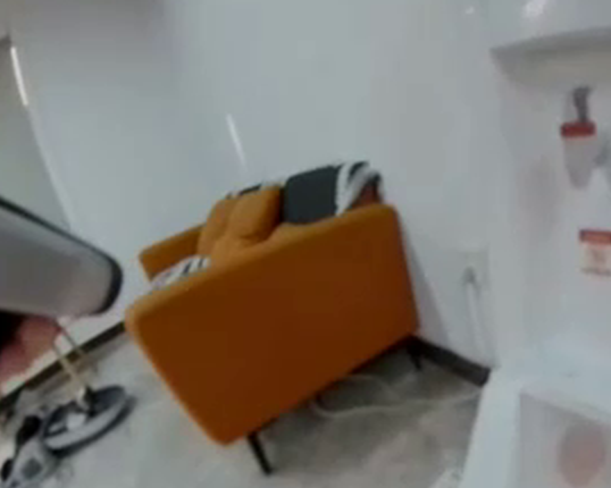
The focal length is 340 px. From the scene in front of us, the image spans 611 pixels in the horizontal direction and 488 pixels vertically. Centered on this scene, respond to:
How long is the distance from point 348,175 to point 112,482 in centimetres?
127.0

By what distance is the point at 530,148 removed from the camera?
26.0 cm

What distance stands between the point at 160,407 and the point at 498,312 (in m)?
1.498

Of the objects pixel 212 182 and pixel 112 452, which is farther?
pixel 212 182

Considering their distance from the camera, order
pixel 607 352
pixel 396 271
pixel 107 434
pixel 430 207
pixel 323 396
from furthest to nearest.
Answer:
1. pixel 107 434
2. pixel 323 396
3. pixel 396 271
4. pixel 430 207
5. pixel 607 352

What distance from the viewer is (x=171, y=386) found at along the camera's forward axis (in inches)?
27.68

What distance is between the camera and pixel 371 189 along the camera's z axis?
964 mm

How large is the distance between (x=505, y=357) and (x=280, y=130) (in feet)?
4.164

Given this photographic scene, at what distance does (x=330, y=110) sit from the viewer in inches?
41.61

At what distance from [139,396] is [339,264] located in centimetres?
132.1

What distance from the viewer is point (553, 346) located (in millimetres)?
282

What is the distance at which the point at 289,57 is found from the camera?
45.83 inches

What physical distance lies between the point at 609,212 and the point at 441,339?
0.788m

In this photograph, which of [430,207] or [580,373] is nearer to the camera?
[580,373]

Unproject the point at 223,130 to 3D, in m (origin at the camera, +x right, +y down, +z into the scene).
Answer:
(-0.474, -0.651, 2.101)

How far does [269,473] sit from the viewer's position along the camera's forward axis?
0.800 metres

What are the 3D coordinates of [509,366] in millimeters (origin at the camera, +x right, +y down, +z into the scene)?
(225, 128, 317)

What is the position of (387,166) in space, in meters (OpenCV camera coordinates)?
(0.202, -0.205, 0.902)

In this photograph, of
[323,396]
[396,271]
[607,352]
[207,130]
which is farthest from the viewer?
[207,130]

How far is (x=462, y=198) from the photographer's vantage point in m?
0.700

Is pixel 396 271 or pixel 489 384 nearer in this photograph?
pixel 489 384

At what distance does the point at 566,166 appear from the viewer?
241mm

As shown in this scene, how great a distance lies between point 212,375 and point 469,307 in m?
0.632
